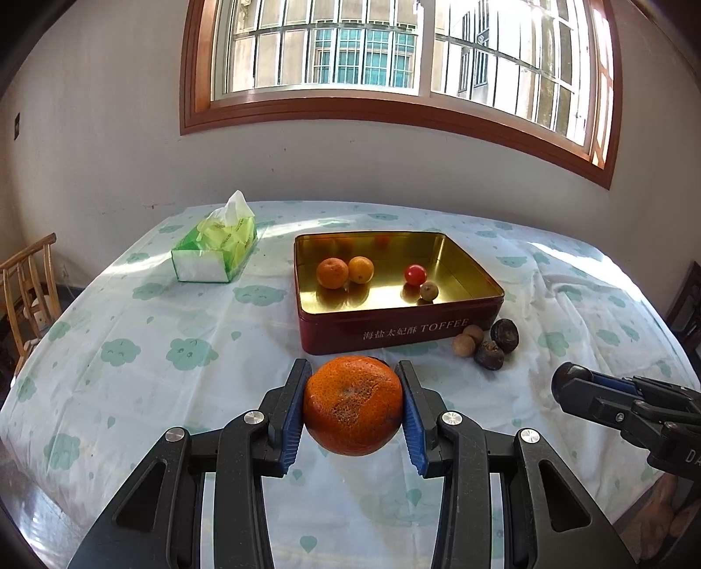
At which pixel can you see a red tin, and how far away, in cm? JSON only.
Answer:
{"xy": [394, 337], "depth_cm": 26.8}

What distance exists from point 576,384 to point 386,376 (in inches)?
4.09

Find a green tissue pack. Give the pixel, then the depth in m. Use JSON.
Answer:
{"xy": [215, 249], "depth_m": 0.324}

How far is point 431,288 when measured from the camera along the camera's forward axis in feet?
1.082

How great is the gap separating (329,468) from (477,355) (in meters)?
0.182

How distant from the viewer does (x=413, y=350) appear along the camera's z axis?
27.3 centimetres

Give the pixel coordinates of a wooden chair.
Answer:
(26, 288)

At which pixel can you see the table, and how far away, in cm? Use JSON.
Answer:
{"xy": [131, 350], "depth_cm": 23.2}

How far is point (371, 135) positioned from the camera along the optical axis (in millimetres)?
651

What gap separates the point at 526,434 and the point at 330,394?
70 millimetres

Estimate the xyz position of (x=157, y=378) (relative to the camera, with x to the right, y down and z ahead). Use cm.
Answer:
(-19.7, 8.3, 21.1)

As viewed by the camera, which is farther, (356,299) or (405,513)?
(356,299)

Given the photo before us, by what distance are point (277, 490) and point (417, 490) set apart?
102 mm

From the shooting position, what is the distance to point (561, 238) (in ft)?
2.110

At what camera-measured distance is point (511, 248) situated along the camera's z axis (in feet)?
1.636

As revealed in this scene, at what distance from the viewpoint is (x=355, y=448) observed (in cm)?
8.7

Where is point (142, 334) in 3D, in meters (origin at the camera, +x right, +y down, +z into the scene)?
(-0.256, 0.046, 0.254)

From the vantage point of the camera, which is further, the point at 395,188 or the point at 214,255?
the point at 395,188

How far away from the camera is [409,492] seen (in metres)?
0.156

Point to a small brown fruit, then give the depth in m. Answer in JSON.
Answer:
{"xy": [428, 290], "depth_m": 0.330}

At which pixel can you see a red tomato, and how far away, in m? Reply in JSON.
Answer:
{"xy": [415, 274], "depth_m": 0.355}

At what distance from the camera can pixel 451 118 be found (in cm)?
59.1
